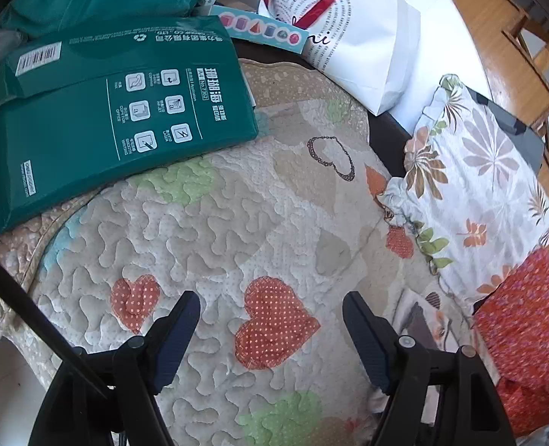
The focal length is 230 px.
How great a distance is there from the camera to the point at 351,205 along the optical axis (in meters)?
0.362

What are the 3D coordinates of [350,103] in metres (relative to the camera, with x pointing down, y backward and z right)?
(-0.307, -0.519, 0.194)

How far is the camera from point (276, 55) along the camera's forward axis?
0.362 m

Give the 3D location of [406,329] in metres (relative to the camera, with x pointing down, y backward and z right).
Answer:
(0.156, -0.279, 0.196)

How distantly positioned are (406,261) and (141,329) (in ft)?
1.376

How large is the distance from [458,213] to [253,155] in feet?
1.388

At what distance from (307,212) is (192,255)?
0.162 meters

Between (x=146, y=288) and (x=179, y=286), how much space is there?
0.093 feet

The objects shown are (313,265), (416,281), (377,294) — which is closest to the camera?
(313,265)

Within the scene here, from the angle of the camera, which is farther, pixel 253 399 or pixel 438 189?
pixel 438 189

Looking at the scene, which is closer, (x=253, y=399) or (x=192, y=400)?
(x=192, y=400)

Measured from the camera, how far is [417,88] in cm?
47.7

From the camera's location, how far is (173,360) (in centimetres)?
7.0

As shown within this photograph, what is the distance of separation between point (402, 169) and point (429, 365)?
54.7cm

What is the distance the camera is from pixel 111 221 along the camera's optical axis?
16.6 centimetres

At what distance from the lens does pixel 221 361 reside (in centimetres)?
16.4

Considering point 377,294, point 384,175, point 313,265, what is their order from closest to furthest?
point 313,265
point 377,294
point 384,175

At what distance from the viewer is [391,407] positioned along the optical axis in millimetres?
41

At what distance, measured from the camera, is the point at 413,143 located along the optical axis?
44.9cm

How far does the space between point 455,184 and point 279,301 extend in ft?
1.450

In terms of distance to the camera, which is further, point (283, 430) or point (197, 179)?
point (197, 179)

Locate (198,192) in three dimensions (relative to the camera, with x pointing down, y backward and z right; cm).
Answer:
(-3.2, -22.5, -7.7)

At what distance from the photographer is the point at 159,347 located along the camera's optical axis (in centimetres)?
6.4
